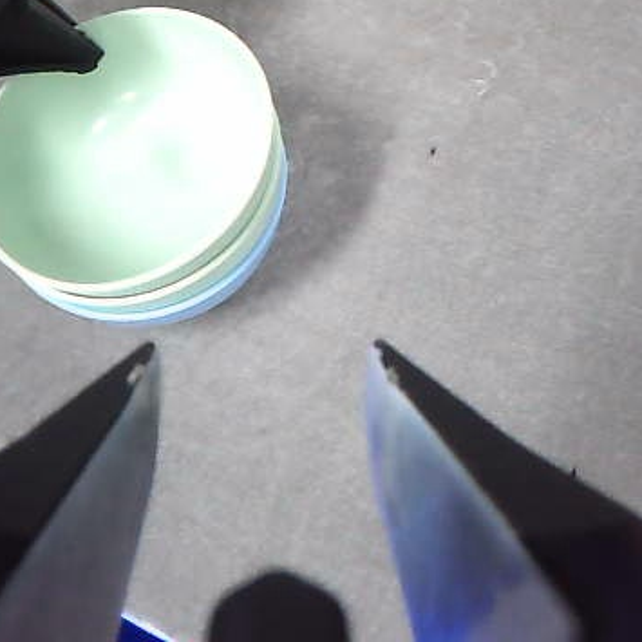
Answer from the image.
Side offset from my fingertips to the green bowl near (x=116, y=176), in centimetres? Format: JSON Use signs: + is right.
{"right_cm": -7.4}
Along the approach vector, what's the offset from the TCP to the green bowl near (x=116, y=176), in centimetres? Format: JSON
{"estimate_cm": 26.9}
